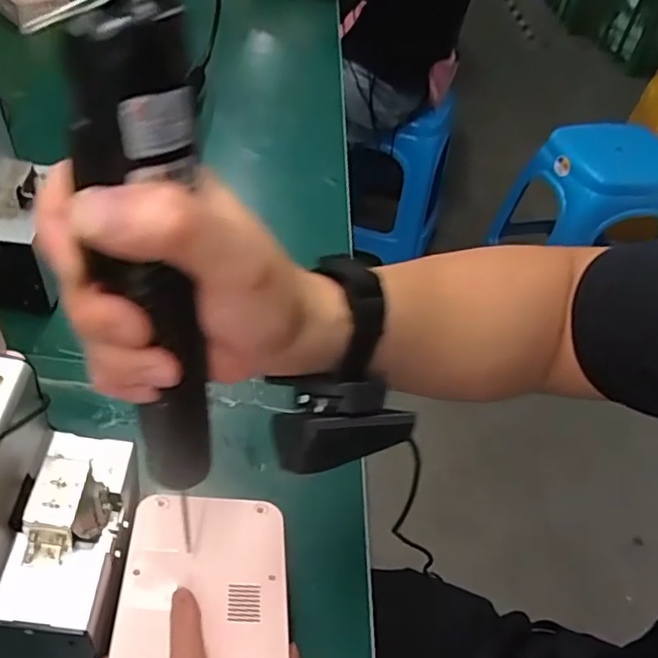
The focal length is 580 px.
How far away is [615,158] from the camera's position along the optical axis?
156.0 centimetres

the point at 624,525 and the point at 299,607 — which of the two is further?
the point at 624,525

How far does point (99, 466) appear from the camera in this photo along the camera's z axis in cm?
34.1

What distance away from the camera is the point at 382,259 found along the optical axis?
1.79 m

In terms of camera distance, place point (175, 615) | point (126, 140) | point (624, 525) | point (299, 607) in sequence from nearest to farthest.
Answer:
point (126, 140), point (175, 615), point (299, 607), point (624, 525)

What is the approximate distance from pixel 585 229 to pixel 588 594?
2.770 ft

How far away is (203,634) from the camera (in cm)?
30.3

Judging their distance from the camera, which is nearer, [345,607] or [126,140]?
[126,140]

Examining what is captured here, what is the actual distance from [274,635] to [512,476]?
3.733 ft

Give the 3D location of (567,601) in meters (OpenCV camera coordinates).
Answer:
(0.499, 0.585, 1.245)

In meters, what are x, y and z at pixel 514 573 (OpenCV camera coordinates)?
(0.399, 0.542, 1.282)

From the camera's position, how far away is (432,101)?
164.0 cm

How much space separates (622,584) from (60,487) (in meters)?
1.30

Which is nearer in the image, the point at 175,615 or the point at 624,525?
the point at 175,615

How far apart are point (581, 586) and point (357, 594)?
1.08 m

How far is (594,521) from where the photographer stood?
131.6cm

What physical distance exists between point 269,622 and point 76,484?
136 mm

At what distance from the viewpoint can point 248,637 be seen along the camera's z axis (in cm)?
30.5

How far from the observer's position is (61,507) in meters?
0.29

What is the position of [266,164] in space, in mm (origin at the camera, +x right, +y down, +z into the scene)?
(-90, -213, 817)

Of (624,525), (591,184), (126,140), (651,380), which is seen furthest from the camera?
(591,184)

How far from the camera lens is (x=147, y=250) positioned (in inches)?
7.11

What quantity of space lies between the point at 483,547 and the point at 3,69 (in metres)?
1.41
